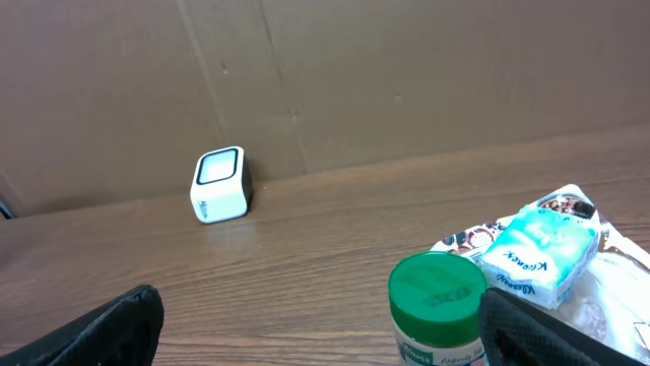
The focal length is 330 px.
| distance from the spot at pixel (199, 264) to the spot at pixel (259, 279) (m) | 0.108 |
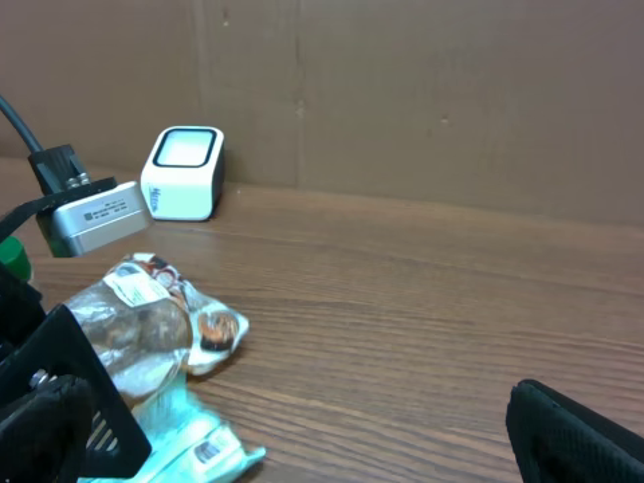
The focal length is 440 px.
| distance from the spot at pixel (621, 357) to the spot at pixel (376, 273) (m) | 0.218 |
